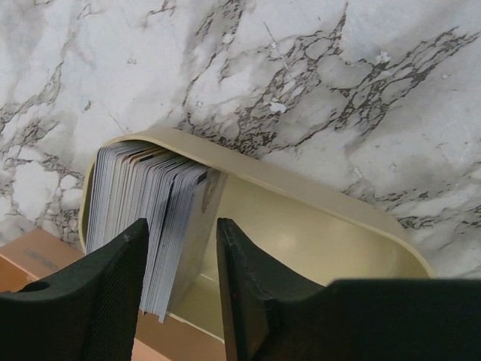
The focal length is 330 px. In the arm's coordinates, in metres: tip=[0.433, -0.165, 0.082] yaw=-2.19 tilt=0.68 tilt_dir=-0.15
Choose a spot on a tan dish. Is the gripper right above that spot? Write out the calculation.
Tan dish: at (325, 232)
Going straight down, the gripper lands at: (186, 220)
Error right in the image ≈ 0.064 m
Error up in the image ≈ -0.022 m
Image right, in the arm's axes = (cos(yaw), sin(yaw)) = (cos(-2.19), sin(-2.19)) = (-0.580, -0.814)
Image up, in the arm's axes = (-sin(yaw), cos(yaw)) = (0.814, -0.580)
Move = error right · image right + error up · image up = 0.064 · (-0.580, -0.814) + (-0.022) · (0.814, -0.580) = (-0.055, -0.039) m
New position = tip + move = (0.433, -0.165) + (-0.055, -0.039) = (0.378, -0.204) m
Length of the move = √((-0.055)² + (-0.039)²) = 0.067 m
Lined up (within 0.02 m)? 0.067 ≥ 0.02, so no
